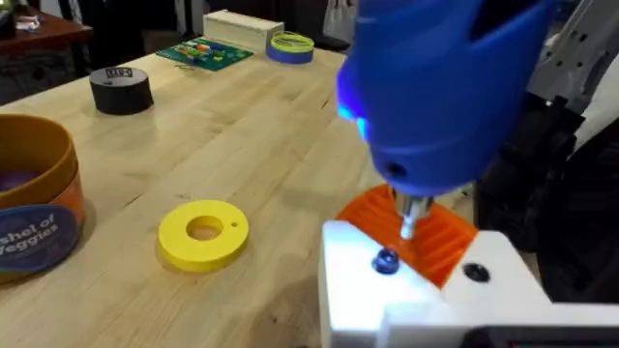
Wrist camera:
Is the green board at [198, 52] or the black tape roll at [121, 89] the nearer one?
the black tape roll

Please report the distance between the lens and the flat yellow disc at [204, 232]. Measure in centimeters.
37.5 centimeters

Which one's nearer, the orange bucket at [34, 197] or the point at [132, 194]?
the orange bucket at [34, 197]

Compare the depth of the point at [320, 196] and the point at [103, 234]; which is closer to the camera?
the point at [103, 234]

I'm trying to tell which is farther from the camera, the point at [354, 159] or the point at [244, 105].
the point at [244, 105]

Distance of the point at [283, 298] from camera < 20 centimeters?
no

